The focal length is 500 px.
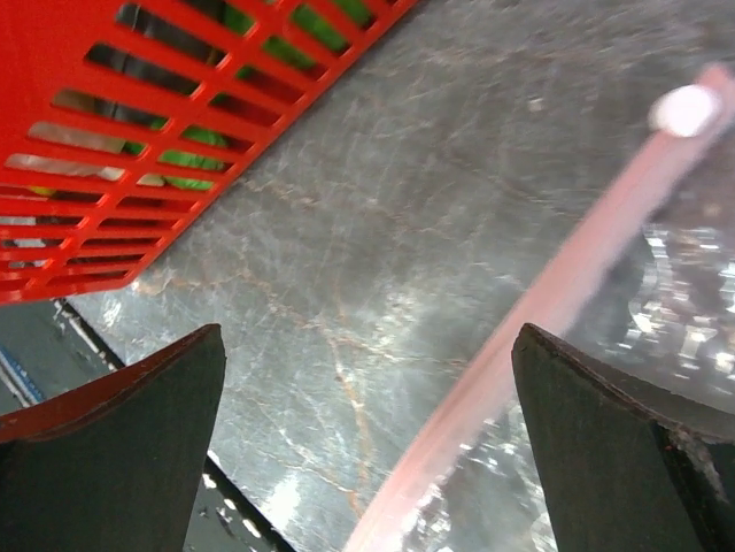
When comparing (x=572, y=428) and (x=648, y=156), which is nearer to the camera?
(x=572, y=428)

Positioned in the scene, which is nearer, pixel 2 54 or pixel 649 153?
pixel 2 54

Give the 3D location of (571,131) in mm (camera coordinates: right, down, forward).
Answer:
(76, -54, 184)

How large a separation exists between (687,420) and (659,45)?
0.151 m

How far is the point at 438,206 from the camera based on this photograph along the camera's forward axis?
208mm

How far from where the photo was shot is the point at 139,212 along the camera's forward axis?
22.1 cm

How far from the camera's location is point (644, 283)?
0.172 metres

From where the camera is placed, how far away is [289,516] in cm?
23.6

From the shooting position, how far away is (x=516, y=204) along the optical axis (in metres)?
0.193

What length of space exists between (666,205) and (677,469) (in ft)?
0.421

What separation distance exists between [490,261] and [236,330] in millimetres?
134

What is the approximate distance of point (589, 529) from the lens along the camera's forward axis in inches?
3.79

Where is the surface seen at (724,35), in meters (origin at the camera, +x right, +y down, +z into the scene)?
(0.120, -0.081, 0.164)

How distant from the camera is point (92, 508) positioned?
79mm

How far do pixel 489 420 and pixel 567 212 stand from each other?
82 millimetres

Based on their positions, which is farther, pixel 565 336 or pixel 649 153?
pixel 565 336

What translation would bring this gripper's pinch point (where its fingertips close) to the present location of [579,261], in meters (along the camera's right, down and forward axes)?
(0.072, -0.022, 0.018)

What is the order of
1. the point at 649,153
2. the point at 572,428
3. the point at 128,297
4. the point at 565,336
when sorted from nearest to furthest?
the point at 572,428 → the point at 649,153 → the point at 565,336 → the point at 128,297

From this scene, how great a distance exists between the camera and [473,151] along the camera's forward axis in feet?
0.660

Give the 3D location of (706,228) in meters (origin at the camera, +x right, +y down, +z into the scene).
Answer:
(0.114, -0.016, 0.164)

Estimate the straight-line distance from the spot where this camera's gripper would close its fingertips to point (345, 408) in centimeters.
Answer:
8.6

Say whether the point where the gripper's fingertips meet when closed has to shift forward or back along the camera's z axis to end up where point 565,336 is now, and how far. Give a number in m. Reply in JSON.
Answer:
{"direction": "forward", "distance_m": 0.033}

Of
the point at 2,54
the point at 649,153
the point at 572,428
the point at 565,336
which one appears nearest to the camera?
the point at 572,428

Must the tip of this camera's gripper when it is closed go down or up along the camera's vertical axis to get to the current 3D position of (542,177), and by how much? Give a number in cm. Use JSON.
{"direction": "up", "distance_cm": 5.5}

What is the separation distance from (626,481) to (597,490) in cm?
1.3

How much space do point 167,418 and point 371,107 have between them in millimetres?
164

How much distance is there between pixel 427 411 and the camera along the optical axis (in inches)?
8.12
